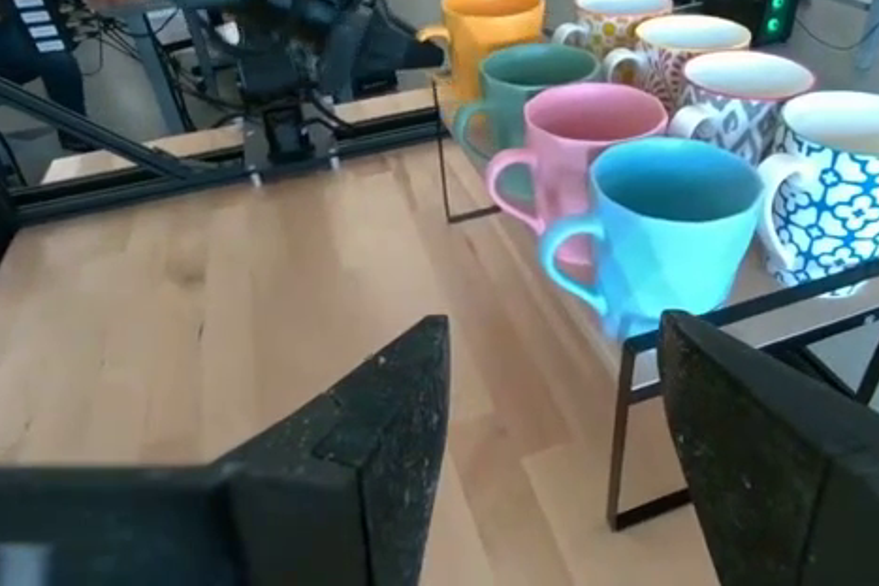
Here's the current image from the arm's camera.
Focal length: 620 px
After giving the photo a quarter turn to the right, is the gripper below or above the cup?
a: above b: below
a
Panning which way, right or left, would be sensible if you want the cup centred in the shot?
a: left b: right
b
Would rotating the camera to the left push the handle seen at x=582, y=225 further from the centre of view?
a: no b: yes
b
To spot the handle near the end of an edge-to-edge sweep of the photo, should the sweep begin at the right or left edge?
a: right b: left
b
